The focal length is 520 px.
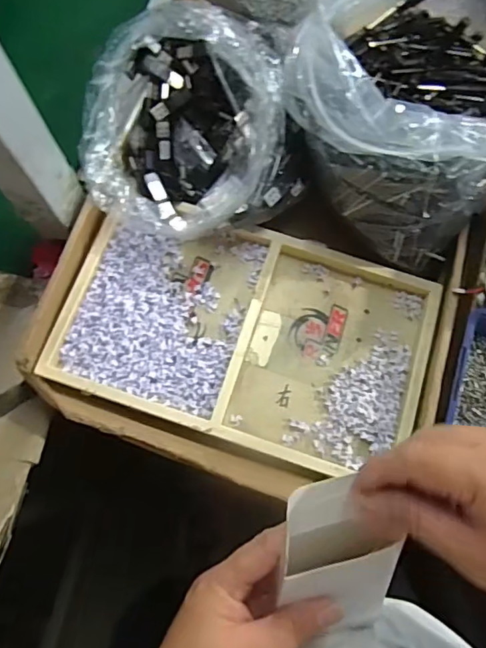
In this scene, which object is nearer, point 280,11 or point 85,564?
point 280,11

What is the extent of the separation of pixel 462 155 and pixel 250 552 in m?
0.296

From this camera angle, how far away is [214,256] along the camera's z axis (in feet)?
1.671

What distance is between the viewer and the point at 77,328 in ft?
1.571

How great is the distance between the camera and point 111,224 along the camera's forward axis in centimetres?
49.8

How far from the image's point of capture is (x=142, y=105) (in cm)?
49.3

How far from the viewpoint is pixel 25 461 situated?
477 mm

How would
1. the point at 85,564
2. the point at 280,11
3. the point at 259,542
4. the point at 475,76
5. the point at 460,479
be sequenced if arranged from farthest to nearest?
the point at 85,564
the point at 280,11
the point at 475,76
the point at 259,542
the point at 460,479

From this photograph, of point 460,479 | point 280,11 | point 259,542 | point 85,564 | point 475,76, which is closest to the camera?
point 460,479

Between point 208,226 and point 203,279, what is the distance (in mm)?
58

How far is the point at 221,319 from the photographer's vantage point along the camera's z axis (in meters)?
0.495

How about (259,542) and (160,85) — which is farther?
(160,85)

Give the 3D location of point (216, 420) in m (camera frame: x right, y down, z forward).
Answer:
(-0.022, 0.081, 0.457)

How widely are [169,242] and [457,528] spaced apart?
360 mm

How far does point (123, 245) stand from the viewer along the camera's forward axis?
49.9 centimetres

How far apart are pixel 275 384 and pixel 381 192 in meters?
0.193

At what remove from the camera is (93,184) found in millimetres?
459

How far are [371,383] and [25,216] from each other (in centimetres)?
34.3

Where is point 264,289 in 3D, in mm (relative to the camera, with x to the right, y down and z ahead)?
(20, -33, 486)

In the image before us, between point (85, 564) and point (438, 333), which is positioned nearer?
point (438, 333)

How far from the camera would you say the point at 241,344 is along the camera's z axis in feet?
1.562

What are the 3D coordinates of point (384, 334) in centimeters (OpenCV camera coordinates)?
(13.5, 0.9, 49.6)
